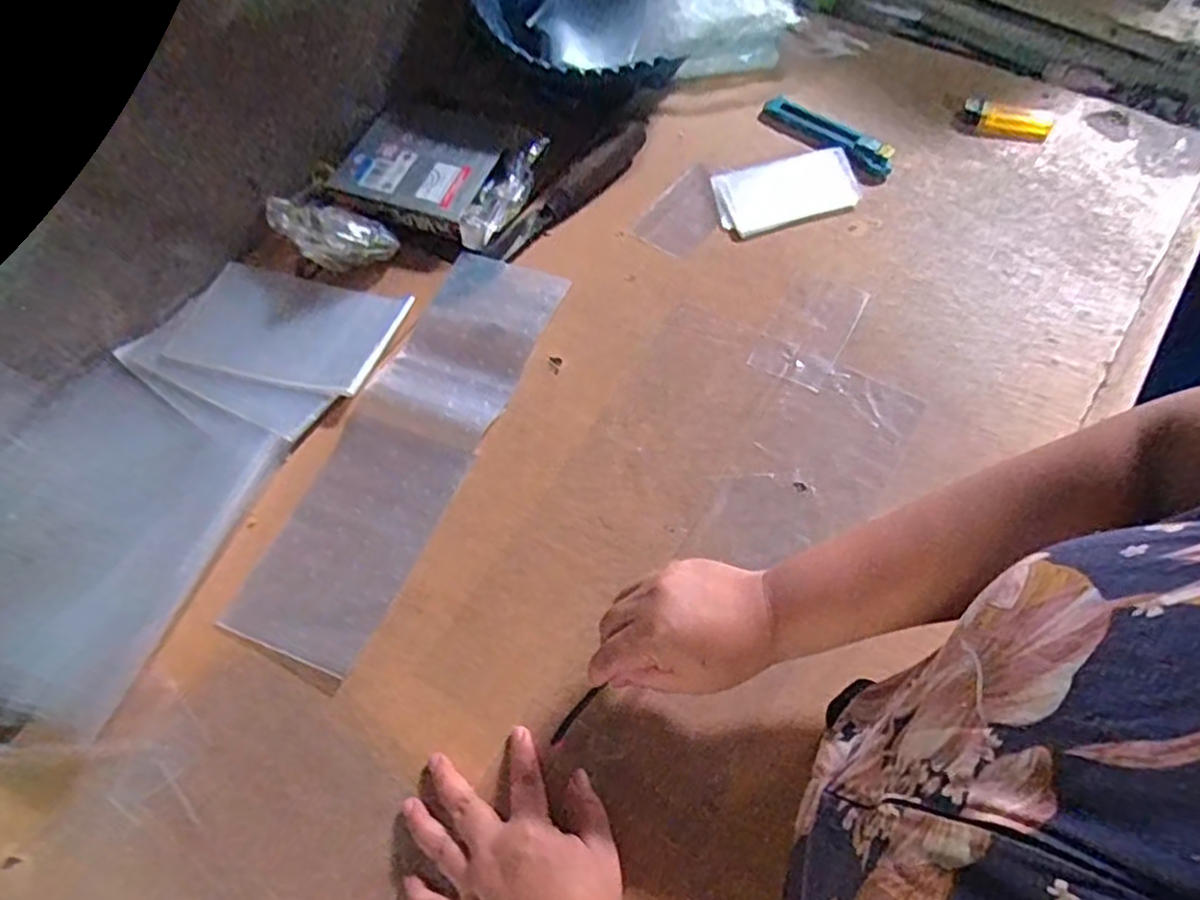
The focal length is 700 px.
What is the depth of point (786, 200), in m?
0.616
